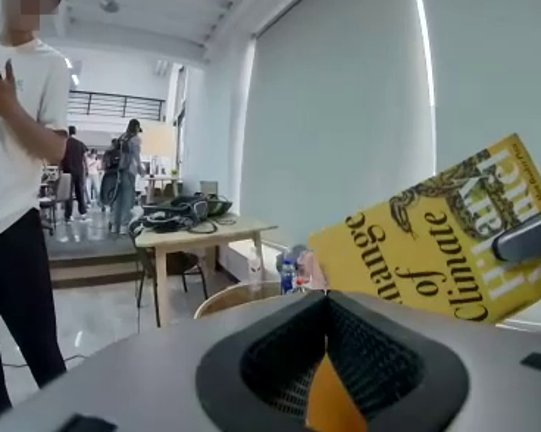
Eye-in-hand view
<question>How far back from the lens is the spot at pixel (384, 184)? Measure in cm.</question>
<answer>96</answer>
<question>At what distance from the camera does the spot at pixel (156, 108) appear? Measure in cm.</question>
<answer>595</answer>
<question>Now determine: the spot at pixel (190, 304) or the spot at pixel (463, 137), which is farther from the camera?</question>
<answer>spot at pixel (190, 304)</answer>
